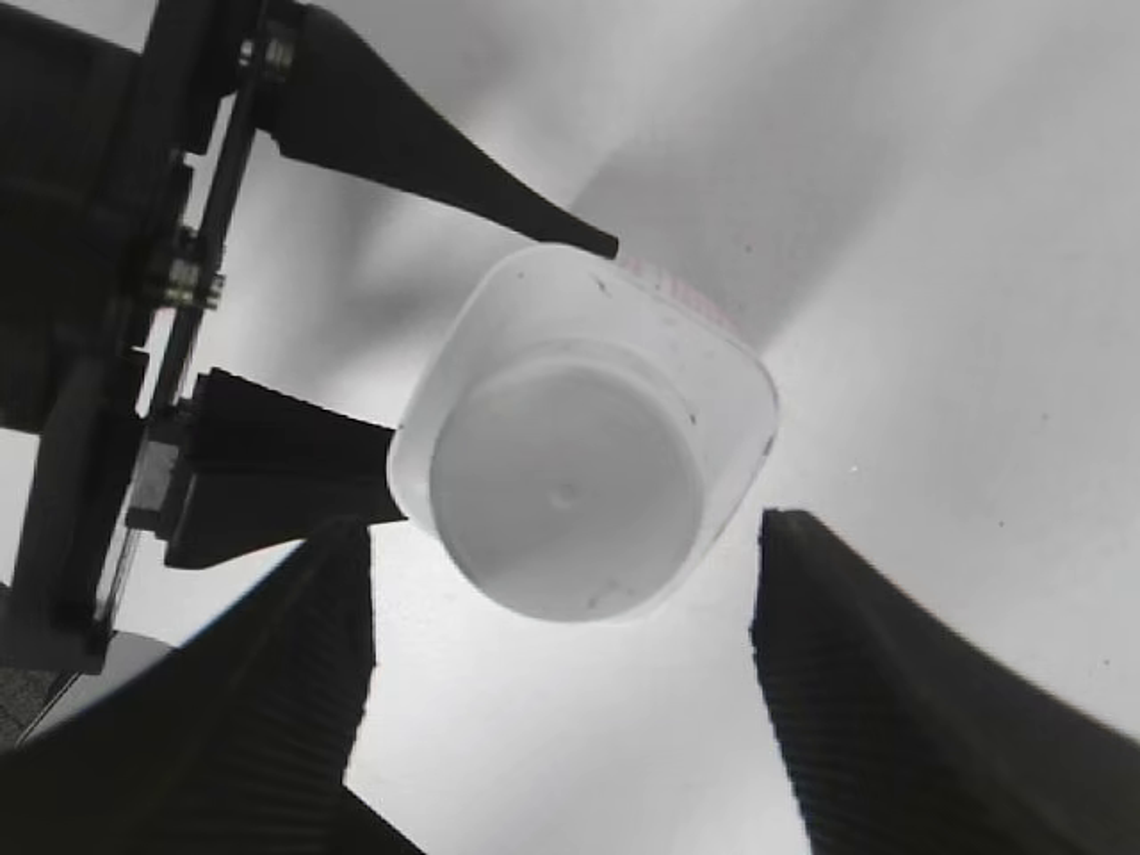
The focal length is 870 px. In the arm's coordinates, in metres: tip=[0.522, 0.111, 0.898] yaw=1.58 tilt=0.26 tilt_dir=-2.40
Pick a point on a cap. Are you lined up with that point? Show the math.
Cap: pixel (567, 487)
Where the gripper would land: (567, 575)
Offset right in the picture ≈ 0.000 m
Offset up in the picture ≈ 0.012 m
Picture right, in the arm's axes = (cos(yaw), sin(yaw)) = (cos(1.58), sin(1.58)) = (-0.009, 1.000)
Picture up, in the arm's axes = (-sin(yaw), cos(yaw)) = (-1.000, -0.009)
Move = offset right × picture right + offset up × picture up = 0.000 × (-0.009, 1.000) + 0.012 × (-1.000, -0.009) = (-0.012, 0.000) m
New position = tip + move = (0.522, 0.111) + (-0.012, 0.000) = (0.510, 0.111) m
Length of the move = √((-0.012)² + 0.000²) = 0.012 m
Lined up (within 0.02 m)? 0.012 < 0.02, so yes
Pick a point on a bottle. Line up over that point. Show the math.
Bottle: pixel (713, 382)
Where the gripper would land: (567, 575)
Offset right in the picture ≈ 0.020 m
Offset up in the picture ≈ 0.022 m
Picture right, in the arm's axes = (cos(yaw), sin(yaw)) = (cos(1.58), sin(1.58)) = (-0.009, 1.000)
Picture up, in the arm's axes = (-sin(yaw), cos(yaw)) = (-1.000, -0.009)
Move = offset right × picture right + offset up × picture up = 0.020 × (-0.009, 1.000) + 0.022 × (-1.000, -0.009) = (-0.022, 0.020) m
New position = tip + move = (0.522, 0.111) + (-0.022, 0.020) = (0.500, 0.131) m
Length of the move = √((-0.022)² + 0.020²) = 0.030 m
Lined up before the move (within 0.02 m)? 0.030 ≥ 0.02, so no
